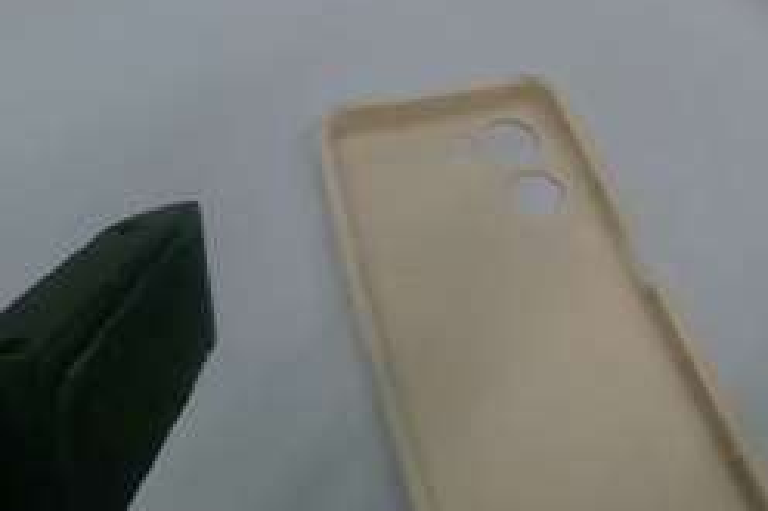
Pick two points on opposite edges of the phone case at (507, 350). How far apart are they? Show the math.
True size ≈ 8.4 cm
Edges: (380, 388), (671, 302)
Size in the image = √((671 - 380)² + (388 - 302)²) = 303 px
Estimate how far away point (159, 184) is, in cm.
19.4
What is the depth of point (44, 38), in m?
0.218
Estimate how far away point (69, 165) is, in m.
0.193
